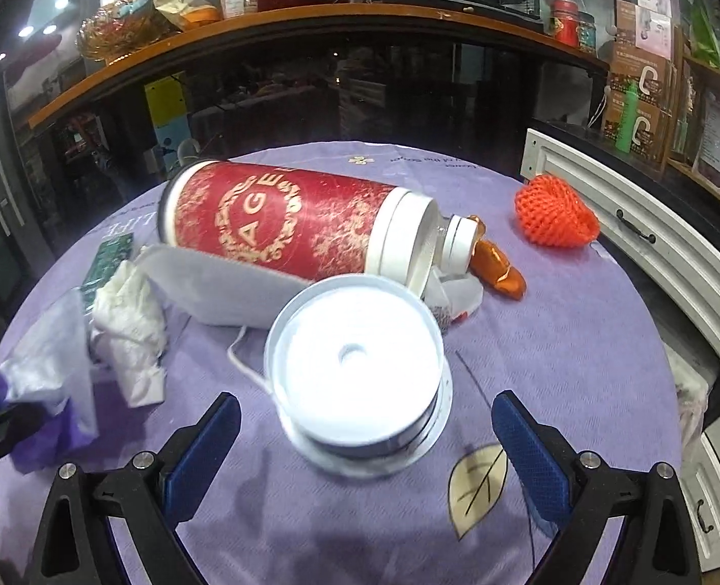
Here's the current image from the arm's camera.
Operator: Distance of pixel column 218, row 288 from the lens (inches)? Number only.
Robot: 5.3
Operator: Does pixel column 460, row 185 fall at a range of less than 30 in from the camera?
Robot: Yes
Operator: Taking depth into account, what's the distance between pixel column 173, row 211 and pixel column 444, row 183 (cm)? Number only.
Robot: 30.4
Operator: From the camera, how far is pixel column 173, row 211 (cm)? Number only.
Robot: 17.0
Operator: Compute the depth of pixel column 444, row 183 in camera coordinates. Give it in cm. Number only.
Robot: 36.1
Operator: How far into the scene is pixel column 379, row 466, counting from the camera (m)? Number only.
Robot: 0.137
